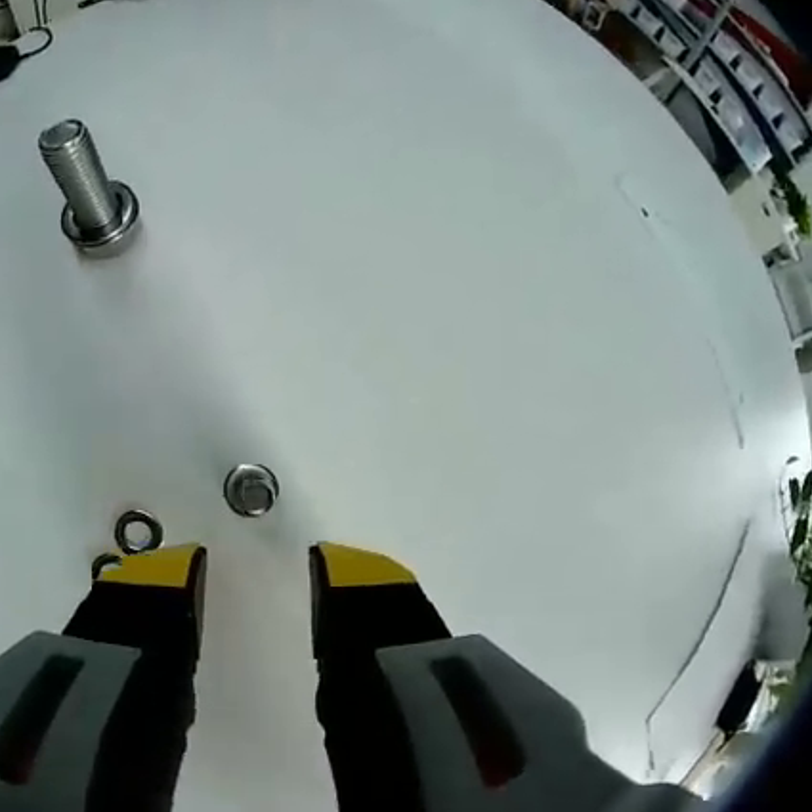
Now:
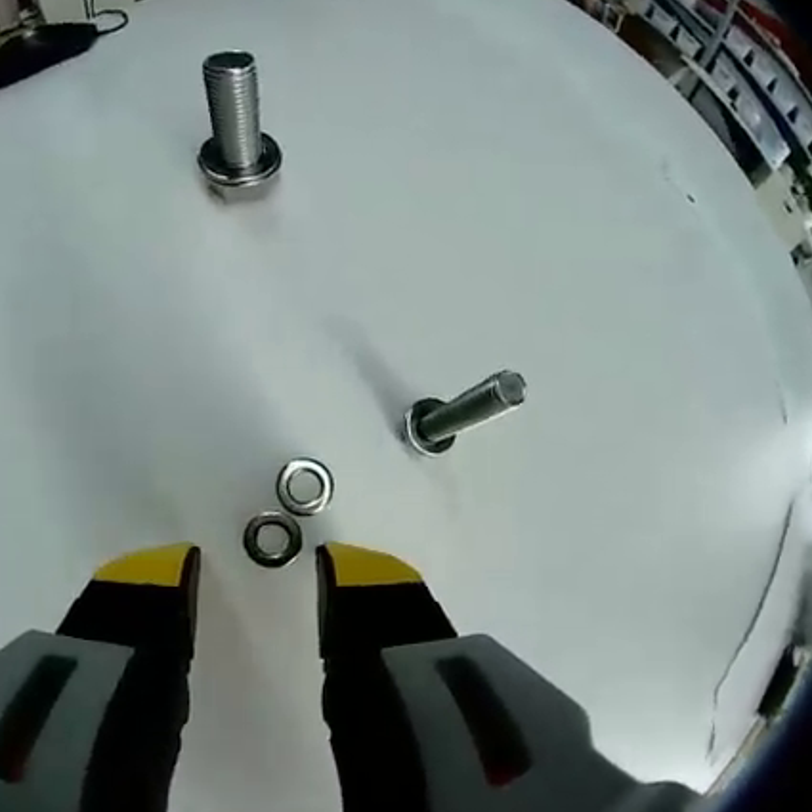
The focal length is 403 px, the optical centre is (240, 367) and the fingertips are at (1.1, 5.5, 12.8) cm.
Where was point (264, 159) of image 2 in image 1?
[120, 216]
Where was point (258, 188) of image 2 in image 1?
[117, 244]
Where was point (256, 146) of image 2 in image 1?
[111, 205]
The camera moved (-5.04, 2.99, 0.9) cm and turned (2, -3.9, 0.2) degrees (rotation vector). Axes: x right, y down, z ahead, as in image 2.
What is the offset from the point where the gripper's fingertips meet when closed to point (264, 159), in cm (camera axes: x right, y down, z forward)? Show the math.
In image 1: (120, 216)
Lens distortion: too large to triangulate
Depth ≈ 15.8 cm
Right of the camera ≈ 1.1 cm
Down from the camera ≈ -9.0 cm
Offset = (right, down, depth) - fingertips = (1.1, -9.0, 15.8) - (1.1, 5.5, 12.8) = (0.0, -14.5, 3.0) cm
Between the fingers? no
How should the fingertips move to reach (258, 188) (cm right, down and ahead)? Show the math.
In image 1: (117, 244)
Lens distortion: too large to triangulate
Depth ≈ 16.4 cm
Right of the camera ≈ 0.8 cm
Down from the camera ≈ -7.9 cm
Offset = (right, down, depth) - fingertips = (0.8, -7.9, 16.4) - (1.1, 5.5, 12.8) = (-0.3, -13.4, 3.6) cm
Between the fingers? no
